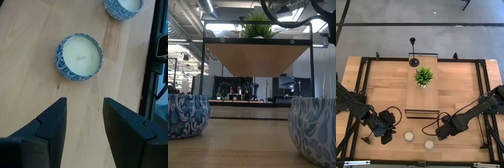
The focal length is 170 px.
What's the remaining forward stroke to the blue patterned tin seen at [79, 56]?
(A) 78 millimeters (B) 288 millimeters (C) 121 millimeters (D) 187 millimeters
C
